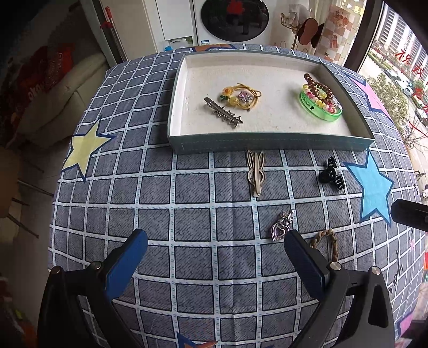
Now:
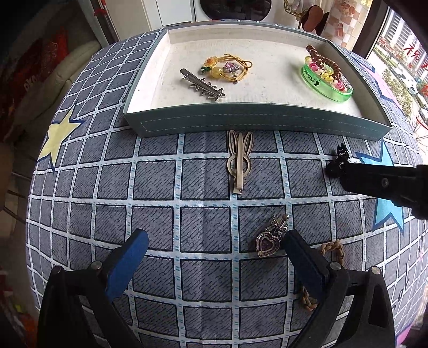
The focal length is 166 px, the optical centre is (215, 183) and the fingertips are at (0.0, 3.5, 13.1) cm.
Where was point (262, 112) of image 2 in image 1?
[271, 138]
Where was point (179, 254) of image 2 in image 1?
[216, 243]
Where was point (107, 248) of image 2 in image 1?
[151, 244]
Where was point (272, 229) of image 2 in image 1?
[282, 220]
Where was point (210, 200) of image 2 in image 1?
[237, 202]
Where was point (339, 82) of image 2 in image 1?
[330, 106]
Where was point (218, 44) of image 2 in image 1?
[230, 71]
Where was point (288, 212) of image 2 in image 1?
[292, 209]
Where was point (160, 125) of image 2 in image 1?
[195, 146]
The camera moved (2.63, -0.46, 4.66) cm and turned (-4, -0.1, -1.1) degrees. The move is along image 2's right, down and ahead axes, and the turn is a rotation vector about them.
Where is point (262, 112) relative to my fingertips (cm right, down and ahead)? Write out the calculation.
In image 1: (271, 138)
Lens distortion: too large to triangulate
Depth by eye ≈ 11.6 cm
Right of the camera ≈ 3.6 cm
Down from the camera ≈ -5.4 cm
Offset = (right, down, depth) − fingertips = (3.6, -5.4, 11.6) − (0.0, 3.5, 13.1) = (3.6, -8.9, -1.5) cm
If I closed now, would that point be between the fingertips? no
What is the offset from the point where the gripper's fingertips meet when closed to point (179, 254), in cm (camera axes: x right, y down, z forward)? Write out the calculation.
In image 1: (216, 243)
Lens distortion: too large to triangulate
Depth by eye ≈ 11.2 cm
Right of the camera ≈ -2.7 cm
Down from the camera ≈ 5.2 cm
Offset = (right, down, depth) − fingertips = (-2.7, 5.2, 11.2) − (0.0, 3.5, 13.1) = (-2.7, 1.7, -1.9) cm
If I closed now, would that point be between the fingertips? maybe
